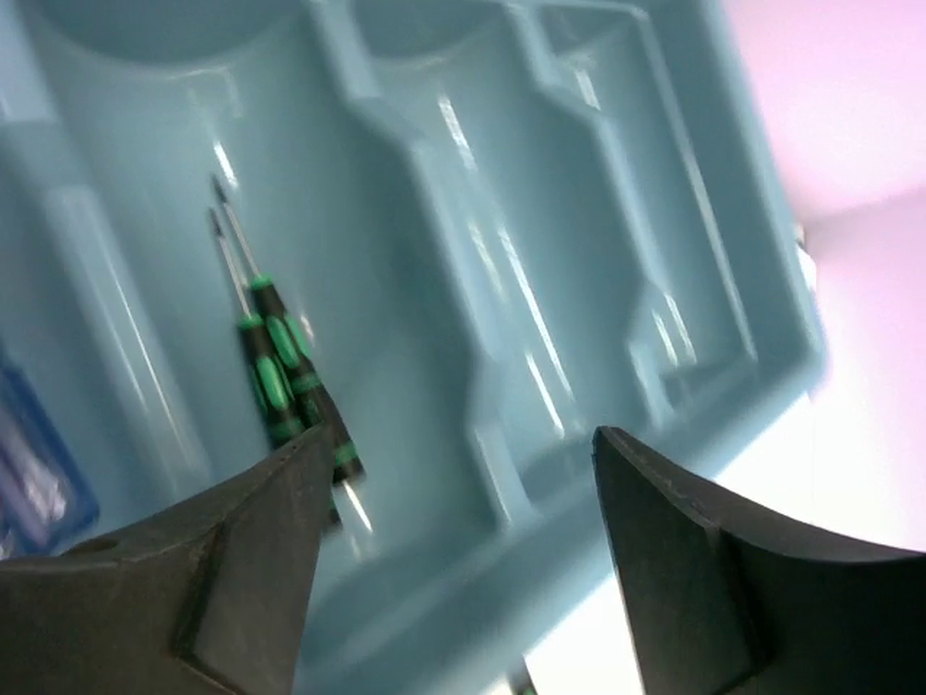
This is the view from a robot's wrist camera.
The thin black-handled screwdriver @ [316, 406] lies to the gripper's left.
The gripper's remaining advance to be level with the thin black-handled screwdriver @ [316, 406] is 7 centimeters.
